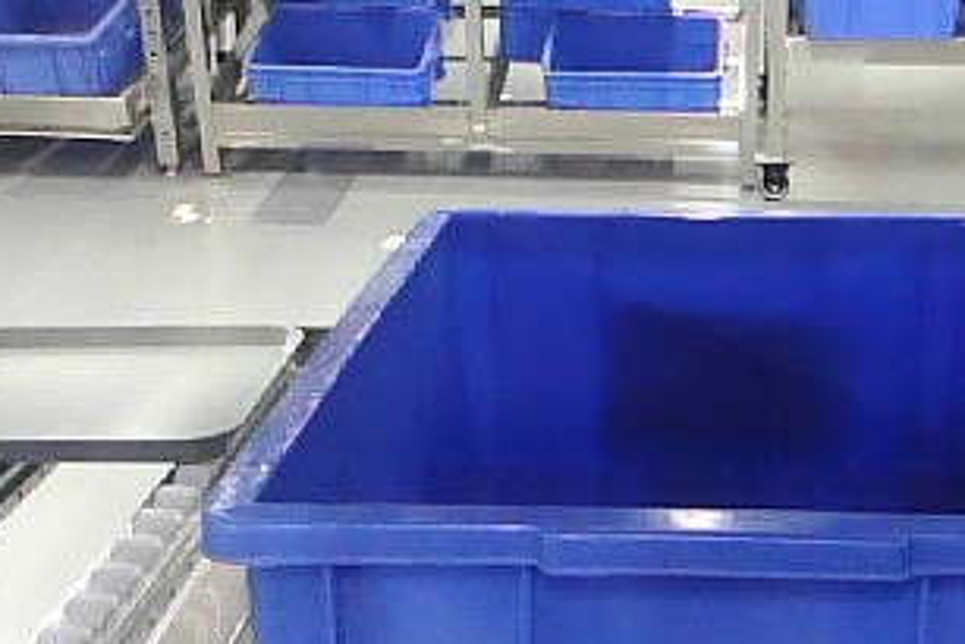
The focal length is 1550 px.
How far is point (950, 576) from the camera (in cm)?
52.6
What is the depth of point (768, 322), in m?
0.967
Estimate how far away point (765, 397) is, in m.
0.983
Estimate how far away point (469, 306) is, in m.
0.968
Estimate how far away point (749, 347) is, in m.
0.973
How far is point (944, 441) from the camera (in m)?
0.975
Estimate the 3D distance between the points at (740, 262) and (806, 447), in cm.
12.8
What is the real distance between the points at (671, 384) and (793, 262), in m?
0.109
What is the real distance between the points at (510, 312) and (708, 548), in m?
0.483
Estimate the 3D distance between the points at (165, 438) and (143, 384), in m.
0.145
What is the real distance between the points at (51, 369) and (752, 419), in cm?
56.5
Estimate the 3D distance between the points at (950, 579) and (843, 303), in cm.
44.6
